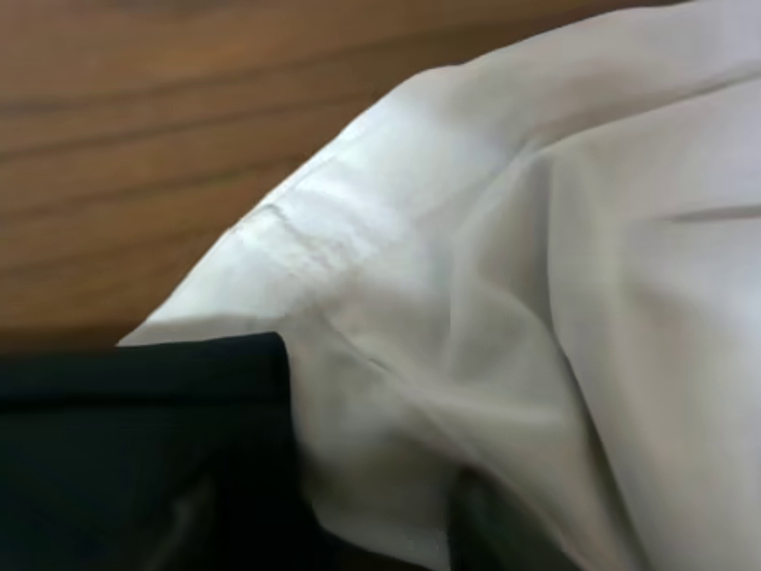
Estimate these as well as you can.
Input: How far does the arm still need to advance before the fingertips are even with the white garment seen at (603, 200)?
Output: ~3.3 cm.
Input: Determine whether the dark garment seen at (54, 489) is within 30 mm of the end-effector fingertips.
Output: Nope.
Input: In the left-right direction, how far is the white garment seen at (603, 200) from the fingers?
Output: 5.1 cm to the right.
